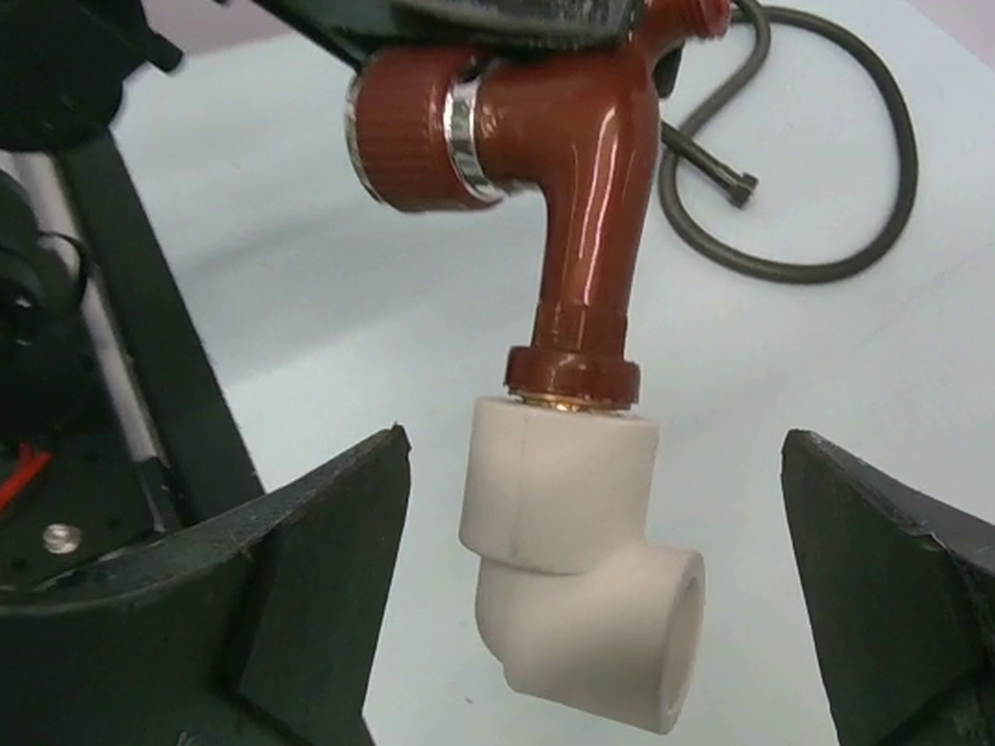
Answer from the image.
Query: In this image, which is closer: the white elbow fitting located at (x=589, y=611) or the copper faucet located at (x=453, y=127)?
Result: the white elbow fitting
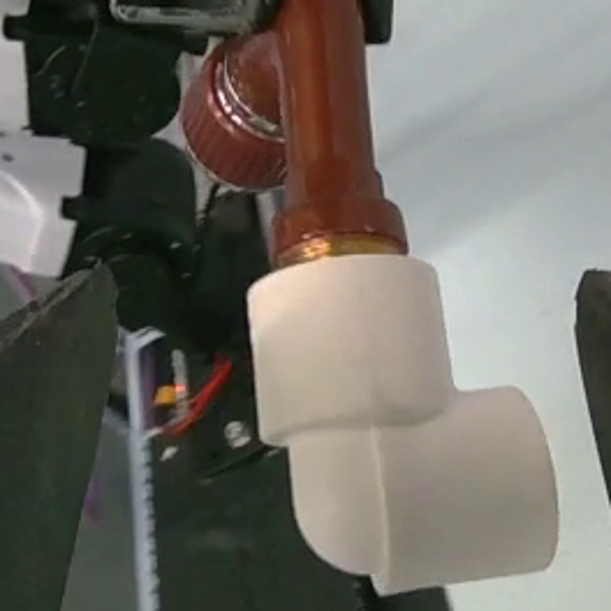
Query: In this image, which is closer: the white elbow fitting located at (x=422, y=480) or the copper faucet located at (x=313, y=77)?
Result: the white elbow fitting
